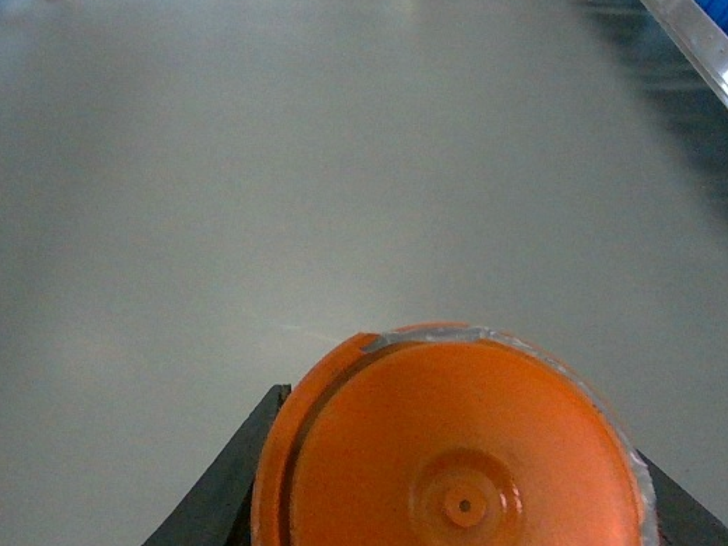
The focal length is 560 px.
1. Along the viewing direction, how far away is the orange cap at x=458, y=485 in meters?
0.064 m
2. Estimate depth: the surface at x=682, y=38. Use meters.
1.569 m
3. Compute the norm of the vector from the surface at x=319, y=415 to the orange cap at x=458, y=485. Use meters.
0.018 m
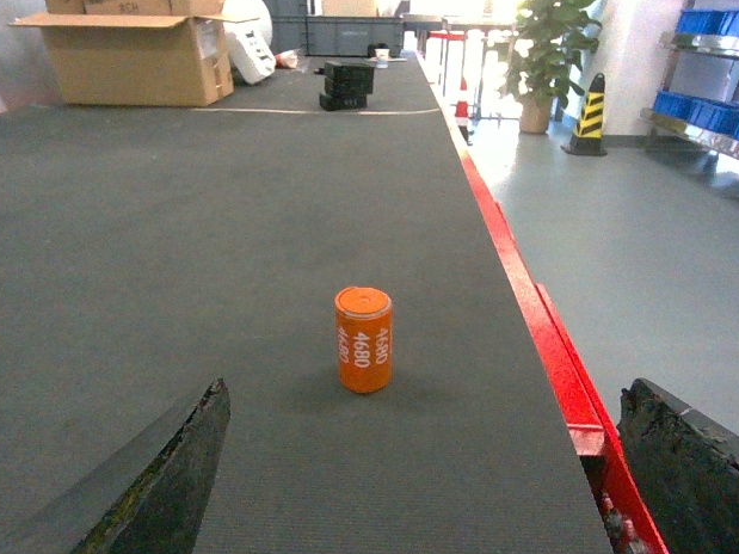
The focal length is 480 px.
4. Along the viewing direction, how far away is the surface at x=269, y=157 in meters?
1.033 m
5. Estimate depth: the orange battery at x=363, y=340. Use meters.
0.373 m
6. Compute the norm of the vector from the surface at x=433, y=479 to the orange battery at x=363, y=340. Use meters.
0.113 m
